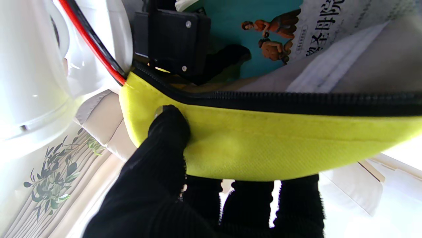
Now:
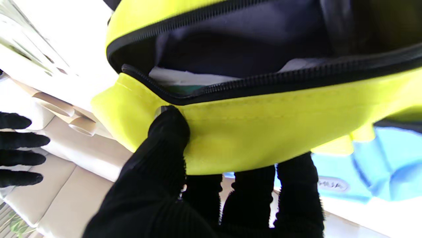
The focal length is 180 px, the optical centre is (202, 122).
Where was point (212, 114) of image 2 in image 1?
moved
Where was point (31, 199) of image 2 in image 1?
[101, 125]
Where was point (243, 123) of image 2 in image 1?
moved
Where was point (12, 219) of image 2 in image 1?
[89, 139]
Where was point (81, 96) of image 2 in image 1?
hidden
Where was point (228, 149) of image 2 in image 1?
moved
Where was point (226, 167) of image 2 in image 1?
moved
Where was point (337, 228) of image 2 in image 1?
[399, 184]
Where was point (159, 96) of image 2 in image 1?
moved
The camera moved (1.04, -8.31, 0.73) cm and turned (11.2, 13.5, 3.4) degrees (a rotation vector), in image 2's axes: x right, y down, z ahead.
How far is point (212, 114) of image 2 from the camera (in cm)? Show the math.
Same point in image 1: it moved, so can't triangulate
Depth ≈ 10.4 cm
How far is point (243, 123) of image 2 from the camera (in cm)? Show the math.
Same point in image 1: it moved, so can't triangulate
Depth ≈ 10.0 cm
